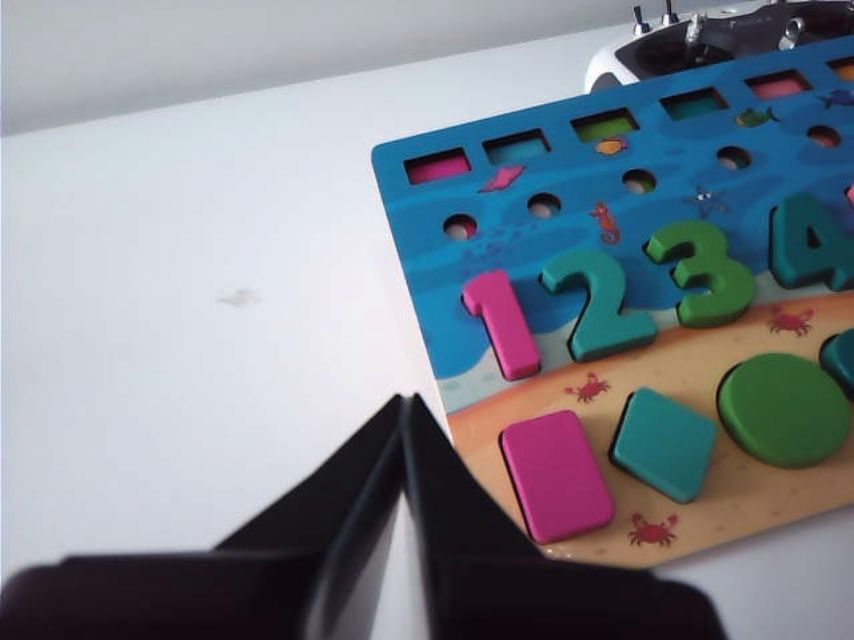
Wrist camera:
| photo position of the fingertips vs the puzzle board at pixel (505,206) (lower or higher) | lower |
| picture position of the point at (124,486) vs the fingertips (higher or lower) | lower |
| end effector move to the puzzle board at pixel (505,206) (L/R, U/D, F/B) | right: 27 millimetres, up: 16 millimetres, forward: 113 millimetres |
